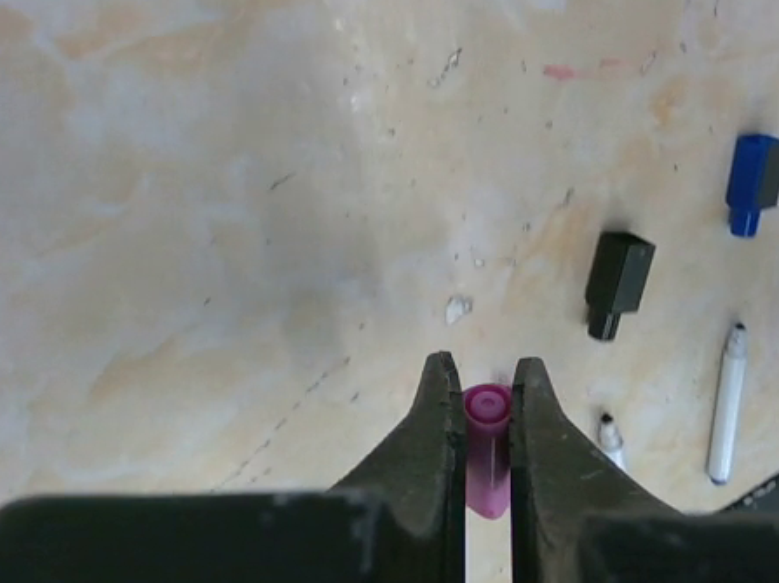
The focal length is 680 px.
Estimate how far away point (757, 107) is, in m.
0.217
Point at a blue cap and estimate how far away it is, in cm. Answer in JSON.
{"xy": [758, 152], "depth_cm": 21.3}
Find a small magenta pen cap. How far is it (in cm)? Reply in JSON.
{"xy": [485, 401], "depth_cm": 11.8}
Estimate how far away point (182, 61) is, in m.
0.126
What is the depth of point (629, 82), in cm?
18.5
